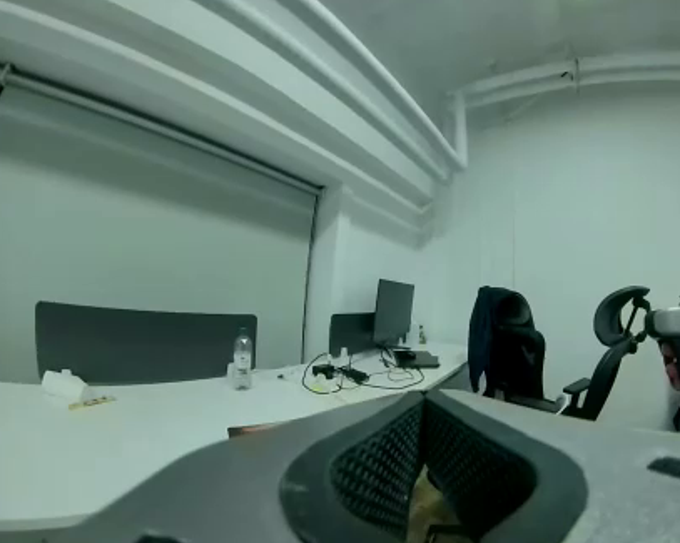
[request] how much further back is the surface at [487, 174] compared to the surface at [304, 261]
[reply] 24 cm
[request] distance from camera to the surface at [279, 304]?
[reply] 148 cm
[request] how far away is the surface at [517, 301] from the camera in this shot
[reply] 100 cm
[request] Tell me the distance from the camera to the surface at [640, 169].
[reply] 88 cm
